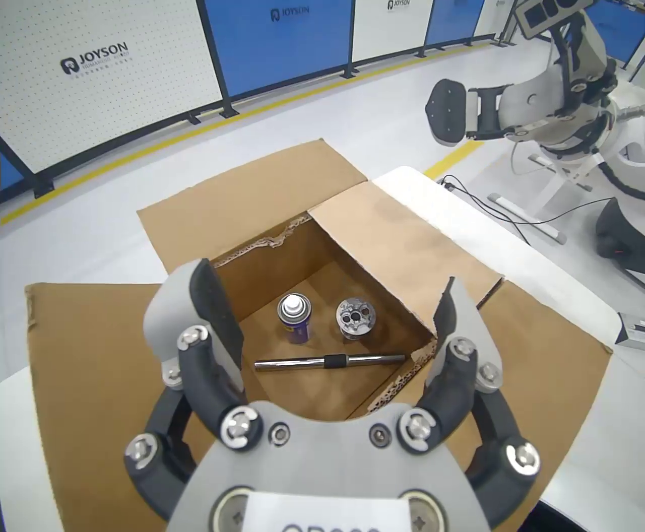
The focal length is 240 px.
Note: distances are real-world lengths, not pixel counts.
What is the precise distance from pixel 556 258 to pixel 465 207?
3.649ft

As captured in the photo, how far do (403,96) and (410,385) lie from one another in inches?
116.62

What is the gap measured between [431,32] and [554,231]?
341.5 cm

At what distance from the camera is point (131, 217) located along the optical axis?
140.3 cm

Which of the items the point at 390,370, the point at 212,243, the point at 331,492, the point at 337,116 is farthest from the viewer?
the point at 337,116

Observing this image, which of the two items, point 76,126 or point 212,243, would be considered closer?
point 212,243

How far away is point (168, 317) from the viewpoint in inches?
3.06

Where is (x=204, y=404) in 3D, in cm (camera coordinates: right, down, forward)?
(-3.3, 3.7, 6.2)

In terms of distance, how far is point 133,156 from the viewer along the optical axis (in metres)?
1.738

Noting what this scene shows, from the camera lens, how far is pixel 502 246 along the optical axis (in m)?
0.518

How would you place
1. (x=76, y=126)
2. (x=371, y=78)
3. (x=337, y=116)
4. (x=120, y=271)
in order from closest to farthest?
(x=120, y=271) < (x=76, y=126) < (x=337, y=116) < (x=371, y=78)

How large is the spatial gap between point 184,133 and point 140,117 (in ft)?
1.014

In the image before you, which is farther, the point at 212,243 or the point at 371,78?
the point at 371,78

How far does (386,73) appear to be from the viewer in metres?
2.754

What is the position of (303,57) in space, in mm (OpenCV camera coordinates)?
(-243, -2006, 2210)

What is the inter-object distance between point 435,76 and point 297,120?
78.17 inches

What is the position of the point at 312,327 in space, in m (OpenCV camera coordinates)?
(-0.027, 0.102, 0.406)

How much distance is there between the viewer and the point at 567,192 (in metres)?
1.557

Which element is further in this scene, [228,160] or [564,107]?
[228,160]

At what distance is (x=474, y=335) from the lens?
8.7 centimetres

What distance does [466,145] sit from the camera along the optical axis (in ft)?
6.226

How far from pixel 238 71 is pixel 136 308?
2.468 m

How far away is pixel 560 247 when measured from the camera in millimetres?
1277
